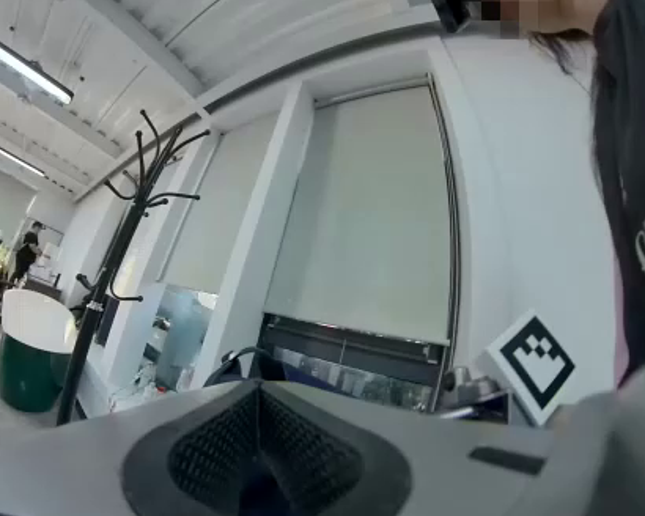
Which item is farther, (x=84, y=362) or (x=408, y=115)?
(x=408, y=115)

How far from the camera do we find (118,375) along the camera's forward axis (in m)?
1.059

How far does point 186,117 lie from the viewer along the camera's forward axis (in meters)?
1.803

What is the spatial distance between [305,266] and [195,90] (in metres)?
1.885

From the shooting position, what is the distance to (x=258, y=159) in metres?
1.435

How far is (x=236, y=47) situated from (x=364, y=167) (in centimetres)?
143.6

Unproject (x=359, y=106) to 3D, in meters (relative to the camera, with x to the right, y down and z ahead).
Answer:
(0.270, -0.938, 1.385)

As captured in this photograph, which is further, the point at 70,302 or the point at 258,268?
the point at 70,302

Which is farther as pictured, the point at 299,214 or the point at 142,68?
the point at 142,68

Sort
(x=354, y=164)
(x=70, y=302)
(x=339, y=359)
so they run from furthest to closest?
1. (x=70, y=302)
2. (x=354, y=164)
3. (x=339, y=359)

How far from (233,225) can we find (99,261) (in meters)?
2.369

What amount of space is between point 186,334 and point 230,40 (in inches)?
90.83

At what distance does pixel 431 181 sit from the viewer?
1.031 meters

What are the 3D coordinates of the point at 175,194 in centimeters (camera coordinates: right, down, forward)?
(-55.2, -25.5, 77.7)

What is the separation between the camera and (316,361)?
0.954 meters

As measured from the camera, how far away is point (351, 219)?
1.096 meters

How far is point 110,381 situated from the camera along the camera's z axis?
1.010 metres

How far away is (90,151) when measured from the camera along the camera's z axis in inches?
92.25

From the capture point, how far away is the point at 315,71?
1.383m

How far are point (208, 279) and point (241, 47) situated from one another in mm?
1767

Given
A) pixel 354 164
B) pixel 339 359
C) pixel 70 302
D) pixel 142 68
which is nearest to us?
pixel 339 359

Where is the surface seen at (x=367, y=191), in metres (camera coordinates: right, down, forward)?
(0.216, -0.311, 1.128)

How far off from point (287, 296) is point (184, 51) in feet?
6.950
